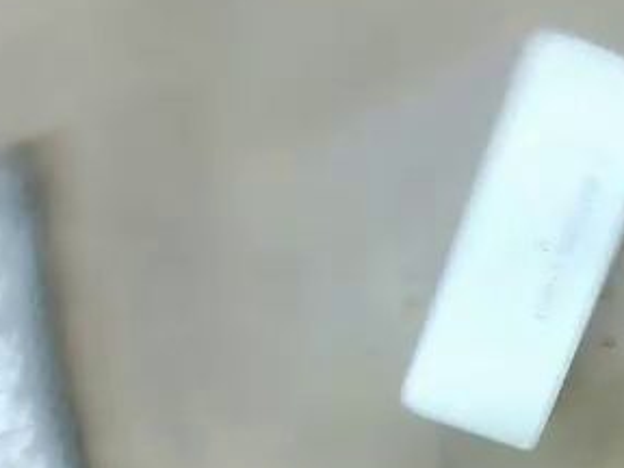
Would a ruler show the box as wider than 0.9 in? Reply YES or NO. -> YES
What would the box measure tip to tip? -> 5.1 in
Estimate depth: the box. -> 9.3 in
If you stretched a string from the basket @ column 11, row 397 straight to the box @ column 540, row 265, how long would it be? -> 9.6 in
